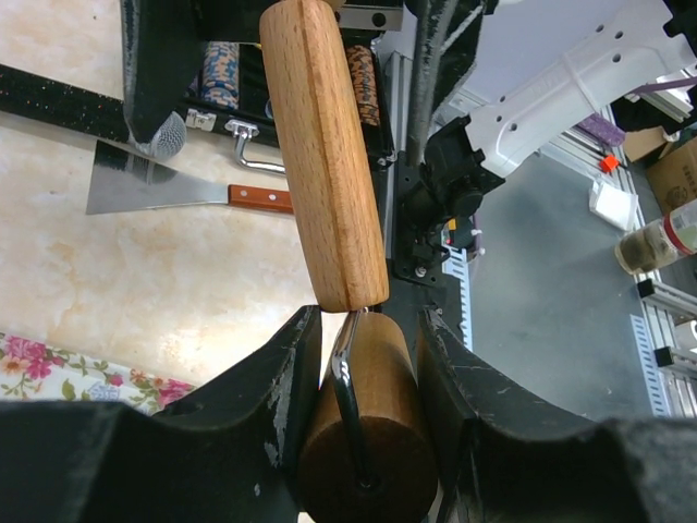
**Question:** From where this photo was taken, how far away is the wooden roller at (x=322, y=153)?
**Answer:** 138 mm.

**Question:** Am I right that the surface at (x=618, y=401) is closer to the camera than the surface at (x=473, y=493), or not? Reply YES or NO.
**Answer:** NO.

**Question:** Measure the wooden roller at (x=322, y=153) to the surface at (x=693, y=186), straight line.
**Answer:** 3336 mm.

